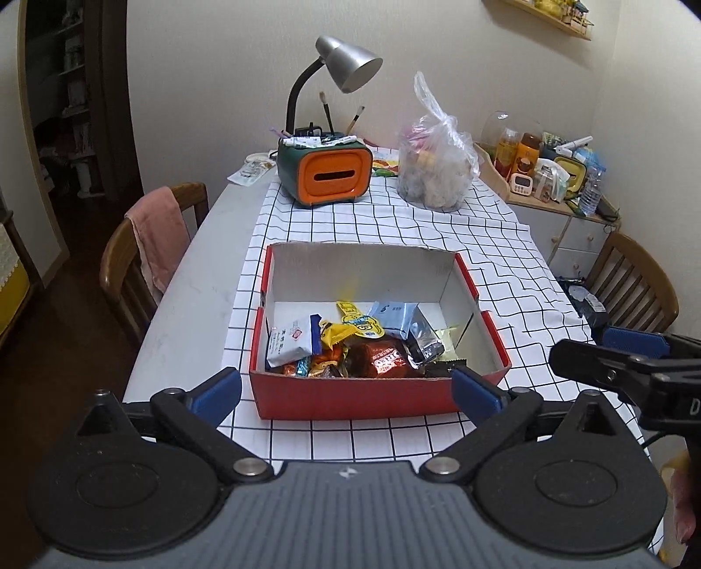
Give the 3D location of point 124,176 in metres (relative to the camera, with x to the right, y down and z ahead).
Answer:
(-1.864, -0.975, 2.174)

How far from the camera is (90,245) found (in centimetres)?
177.9

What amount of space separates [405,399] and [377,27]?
1.068m

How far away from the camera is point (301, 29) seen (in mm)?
786

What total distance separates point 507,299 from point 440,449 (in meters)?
0.332

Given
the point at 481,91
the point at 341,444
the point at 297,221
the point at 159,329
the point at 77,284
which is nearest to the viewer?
the point at 341,444

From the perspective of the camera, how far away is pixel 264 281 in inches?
15.49

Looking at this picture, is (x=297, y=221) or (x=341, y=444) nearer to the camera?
(x=341, y=444)

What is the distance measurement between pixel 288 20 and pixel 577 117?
1161mm

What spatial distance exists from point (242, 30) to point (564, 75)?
119.0cm

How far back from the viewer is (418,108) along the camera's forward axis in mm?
992

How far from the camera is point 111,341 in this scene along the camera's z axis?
1276mm

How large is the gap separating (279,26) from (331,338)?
0.991 metres

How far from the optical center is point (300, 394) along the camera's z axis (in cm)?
32.0

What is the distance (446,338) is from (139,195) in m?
2.725

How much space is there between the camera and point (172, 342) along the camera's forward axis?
0.433 meters

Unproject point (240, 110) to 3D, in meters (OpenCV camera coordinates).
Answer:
(-0.360, -0.619, 0.951)

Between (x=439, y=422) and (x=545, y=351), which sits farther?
(x=545, y=351)

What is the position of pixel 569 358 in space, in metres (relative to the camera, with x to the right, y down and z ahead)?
(0.119, 0.036, 0.143)

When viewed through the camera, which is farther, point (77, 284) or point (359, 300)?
point (77, 284)

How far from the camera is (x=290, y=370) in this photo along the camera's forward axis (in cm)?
38.7

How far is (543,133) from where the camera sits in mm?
1019

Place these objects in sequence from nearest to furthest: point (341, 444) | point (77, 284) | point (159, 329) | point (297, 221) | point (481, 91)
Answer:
point (341, 444), point (159, 329), point (297, 221), point (481, 91), point (77, 284)
